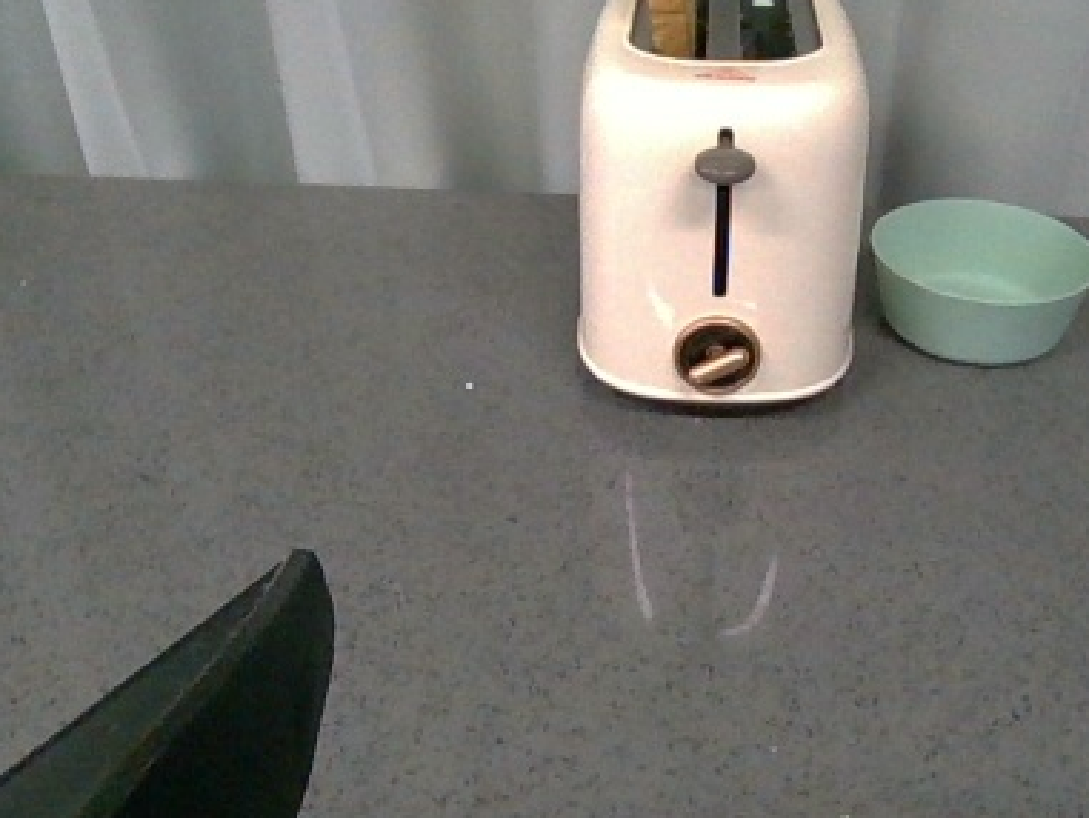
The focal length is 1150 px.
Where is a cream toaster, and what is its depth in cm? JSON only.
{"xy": [721, 158], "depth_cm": 45.3}
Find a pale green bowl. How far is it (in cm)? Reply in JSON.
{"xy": [970, 258], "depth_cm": 67.2}
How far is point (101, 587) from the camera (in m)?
0.447
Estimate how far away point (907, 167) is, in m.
0.761
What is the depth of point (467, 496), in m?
0.498
